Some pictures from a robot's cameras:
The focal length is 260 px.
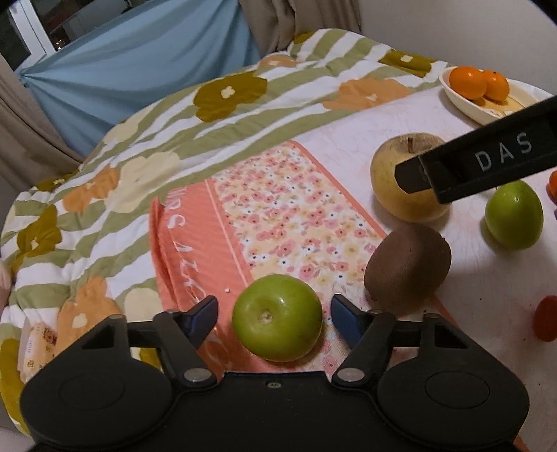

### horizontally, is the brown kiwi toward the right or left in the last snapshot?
right

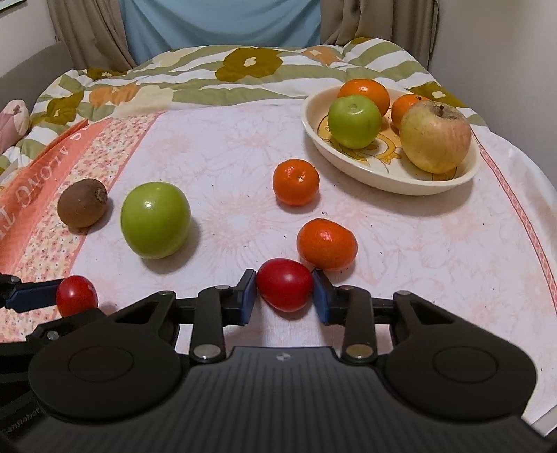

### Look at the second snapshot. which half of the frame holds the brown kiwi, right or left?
left

